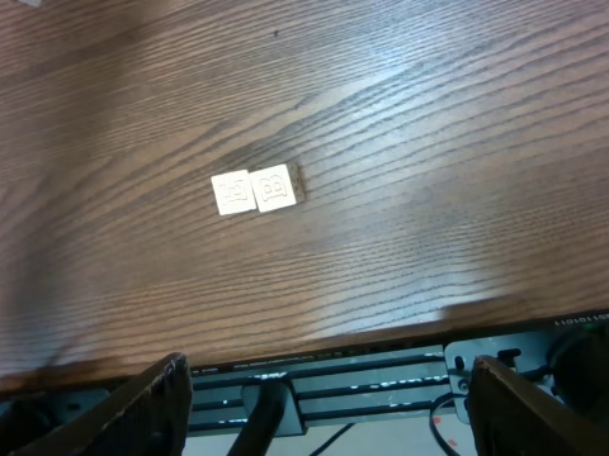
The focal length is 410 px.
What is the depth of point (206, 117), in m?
0.332
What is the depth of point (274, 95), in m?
0.317
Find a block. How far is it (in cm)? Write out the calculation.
Pixel: (231, 184)
Opposite edges: (229, 172), (238, 212)
Span in pixels = sqrt((238 - 229)^2 + (212 - 172)^2) = 41 px
True span: about 3.0 cm
Depth = focal length * true span / span in pixels = 410 * 3.0 / 41 = 30.0 cm
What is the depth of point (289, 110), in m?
0.317
